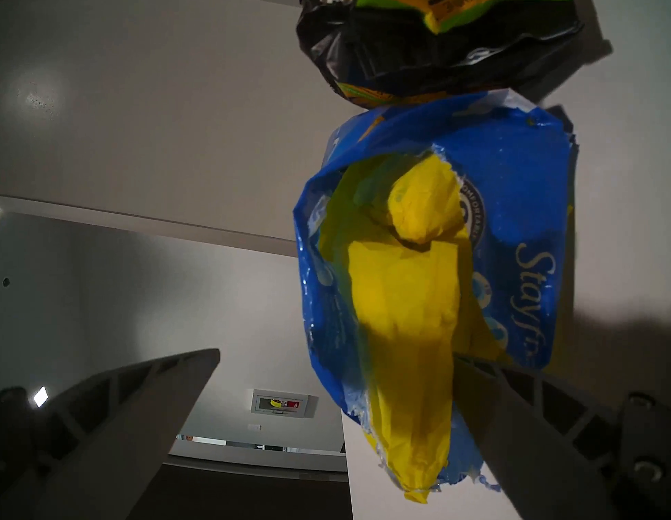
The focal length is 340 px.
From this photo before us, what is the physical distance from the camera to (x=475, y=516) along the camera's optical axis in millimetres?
137

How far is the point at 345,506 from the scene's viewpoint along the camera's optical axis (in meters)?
1.051

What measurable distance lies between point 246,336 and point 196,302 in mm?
517

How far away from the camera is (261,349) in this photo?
2.869 metres

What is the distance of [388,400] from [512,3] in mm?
150

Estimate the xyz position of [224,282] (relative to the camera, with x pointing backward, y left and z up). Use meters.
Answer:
(-2.497, 0.842, -0.172)

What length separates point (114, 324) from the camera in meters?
2.572

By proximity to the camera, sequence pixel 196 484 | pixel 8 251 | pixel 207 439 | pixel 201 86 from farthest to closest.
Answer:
1. pixel 207 439
2. pixel 8 251
3. pixel 196 484
4. pixel 201 86

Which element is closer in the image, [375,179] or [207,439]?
[375,179]

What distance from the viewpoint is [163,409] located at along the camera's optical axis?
8.1 centimetres

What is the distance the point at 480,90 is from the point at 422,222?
6.2cm

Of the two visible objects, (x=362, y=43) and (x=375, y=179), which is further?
(x=375, y=179)

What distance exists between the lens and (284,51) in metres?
0.568

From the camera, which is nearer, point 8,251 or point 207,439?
point 8,251

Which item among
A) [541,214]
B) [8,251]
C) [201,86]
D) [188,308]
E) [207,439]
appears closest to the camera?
[541,214]

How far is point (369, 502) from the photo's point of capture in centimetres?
25.6

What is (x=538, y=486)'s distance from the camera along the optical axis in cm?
6.3

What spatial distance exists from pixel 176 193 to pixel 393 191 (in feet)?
2.097

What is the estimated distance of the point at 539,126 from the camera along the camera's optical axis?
123 millimetres

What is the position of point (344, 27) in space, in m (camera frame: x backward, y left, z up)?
(-0.102, -0.003, 0.076)

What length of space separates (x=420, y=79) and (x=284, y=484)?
1302 millimetres

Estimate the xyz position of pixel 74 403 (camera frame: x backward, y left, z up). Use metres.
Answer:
(-0.061, 0.056, -0.031)

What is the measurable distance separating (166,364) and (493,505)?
14.6cm
